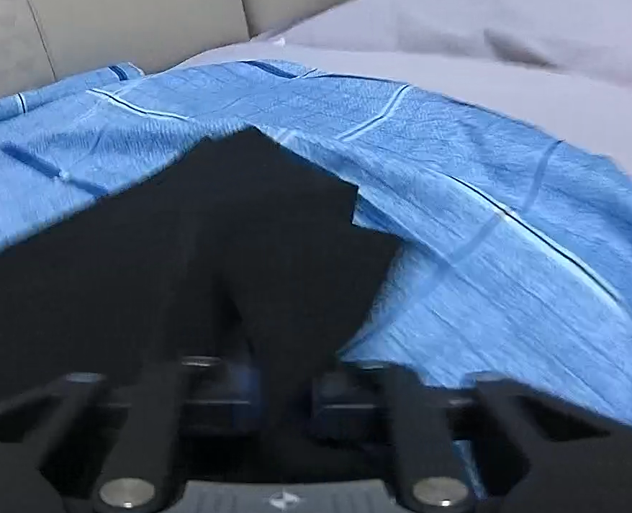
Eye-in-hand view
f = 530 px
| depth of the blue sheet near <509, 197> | 21.3 centimetres |
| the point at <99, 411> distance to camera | 8.1 centimetres |
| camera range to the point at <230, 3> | 61.6 centimetres |
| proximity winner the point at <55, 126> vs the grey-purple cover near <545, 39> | The point at <55, 126> |
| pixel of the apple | Apple not visible |
